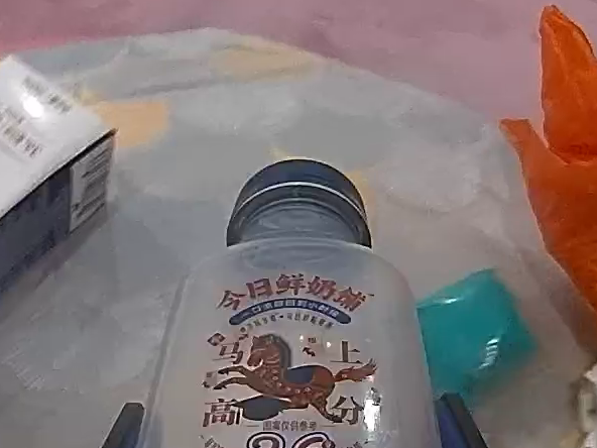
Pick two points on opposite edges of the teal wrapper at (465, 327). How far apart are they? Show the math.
True span ≈ 3.6 cm
Edges: (445, 286), (493, 383)
Span in the image = sqrt((493 - 445)^2 + (383 - 286)^2) = 108 px
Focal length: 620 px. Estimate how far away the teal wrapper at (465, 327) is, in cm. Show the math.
Distance from the camera = focal length * true span / span in the image = 620 * 3.6 / 108 = 20.7 cm
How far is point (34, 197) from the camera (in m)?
0.177
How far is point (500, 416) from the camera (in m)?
0.204
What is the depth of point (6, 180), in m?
0.170
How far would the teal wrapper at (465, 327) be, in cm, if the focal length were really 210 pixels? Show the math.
Distance from the camera = focal length * true span / span in the image = 210 * 3.6 / 108 = 7.0 cm
